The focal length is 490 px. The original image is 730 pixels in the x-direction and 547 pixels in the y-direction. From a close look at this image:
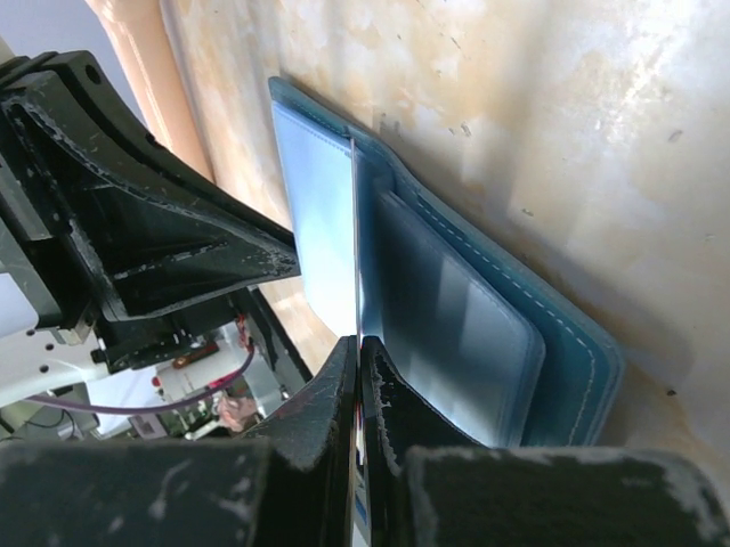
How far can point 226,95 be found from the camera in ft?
0.899

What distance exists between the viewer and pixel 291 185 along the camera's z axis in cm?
19.5

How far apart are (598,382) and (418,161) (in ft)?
0.222

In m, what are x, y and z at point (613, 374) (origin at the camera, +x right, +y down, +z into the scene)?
(0.045, 0.018, 0.088)

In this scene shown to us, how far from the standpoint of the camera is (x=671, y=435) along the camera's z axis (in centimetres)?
8.7

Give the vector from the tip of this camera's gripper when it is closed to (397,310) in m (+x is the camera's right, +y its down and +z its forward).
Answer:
(0.011, -0.010, 0.006)

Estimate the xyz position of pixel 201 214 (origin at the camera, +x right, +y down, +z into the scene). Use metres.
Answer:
(-0.066, -0.024, 0.200)

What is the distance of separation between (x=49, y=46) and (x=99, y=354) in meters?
0.386

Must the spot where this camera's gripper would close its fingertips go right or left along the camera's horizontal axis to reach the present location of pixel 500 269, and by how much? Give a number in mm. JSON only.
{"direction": "right", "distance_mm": 31}

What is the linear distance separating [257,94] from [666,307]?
0.195 meters

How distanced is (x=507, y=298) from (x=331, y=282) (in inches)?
3.69

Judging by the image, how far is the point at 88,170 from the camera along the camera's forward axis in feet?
0.603

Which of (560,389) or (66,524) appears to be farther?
(560,389)

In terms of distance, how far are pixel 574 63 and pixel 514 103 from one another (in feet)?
0.050

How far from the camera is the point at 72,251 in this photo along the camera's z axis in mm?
194

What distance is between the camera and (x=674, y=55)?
6.2 centimetres

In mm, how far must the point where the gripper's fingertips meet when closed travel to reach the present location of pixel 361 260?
27

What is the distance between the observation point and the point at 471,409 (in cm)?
12.9

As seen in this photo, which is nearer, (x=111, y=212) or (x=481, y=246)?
(x=481, y=246)

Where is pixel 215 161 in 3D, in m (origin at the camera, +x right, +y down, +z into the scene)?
(-0.117, -0.088, 0.387)

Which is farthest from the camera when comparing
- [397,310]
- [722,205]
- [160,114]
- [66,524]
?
[160,114]

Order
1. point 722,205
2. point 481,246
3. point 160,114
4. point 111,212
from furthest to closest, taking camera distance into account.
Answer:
point 160,114 > point 111,212 > point 481,246 > point 722,205

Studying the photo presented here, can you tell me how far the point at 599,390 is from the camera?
0.298 feet

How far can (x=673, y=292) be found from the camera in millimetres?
75

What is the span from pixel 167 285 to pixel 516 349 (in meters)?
0.168

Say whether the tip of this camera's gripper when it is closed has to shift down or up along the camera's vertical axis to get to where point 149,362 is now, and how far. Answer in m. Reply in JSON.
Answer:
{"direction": "down", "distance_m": 0.068}

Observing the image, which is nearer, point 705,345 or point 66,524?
point 66,524
